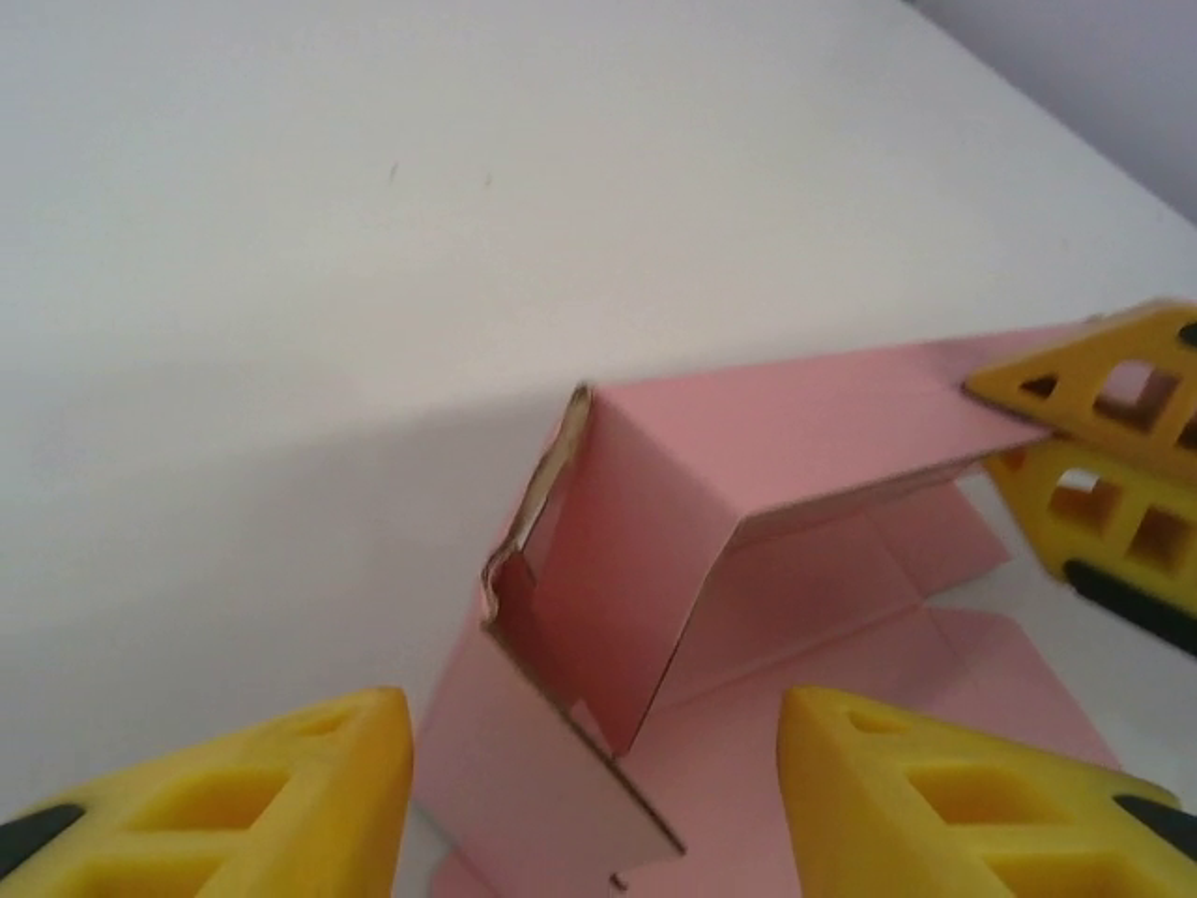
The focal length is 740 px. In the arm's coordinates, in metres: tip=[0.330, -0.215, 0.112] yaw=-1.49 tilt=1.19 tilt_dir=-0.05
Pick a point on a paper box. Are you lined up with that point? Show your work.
Paper box: pixel (694, 506)
Where the gripper would land if it went straight down: (489, 859)
Gap right in the image ~ 0.007 m
Gap up in the image ~ 0.023 m
Image right, in the arm's axes = (cos(yaw), sin(yaw)) = (cos(-1.49), sin(-1.49)) = (0.081, -0.997)
Image up, in the arm's axes = (-sin(yaw), cos(yaw)) = (0.997, 0.081)
Move = gap right * image right + gap up * image up = 0.007 * (0.081, -0.997) + 0.023 * (0.997, 0.081) = (0.023, -0.005) m
Goal = tip + move = (0.330, -0.215) + (0.023, -0.005) = (0.353, -0.220) m
Distance to move = sqrt(0.023**2 + (-0.005)**2) = 0.024 m
Lined up (within 0.02 m)? 0.024 >= 0.02, so no
